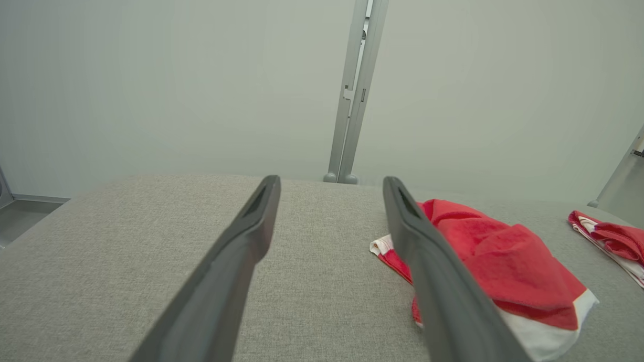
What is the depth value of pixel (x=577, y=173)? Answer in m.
About 0.846 m.
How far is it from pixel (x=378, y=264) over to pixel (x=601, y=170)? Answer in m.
About 1.073 m.
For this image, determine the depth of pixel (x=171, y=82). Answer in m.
About 0.646 m.
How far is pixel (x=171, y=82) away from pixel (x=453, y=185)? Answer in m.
About 0.887 m.
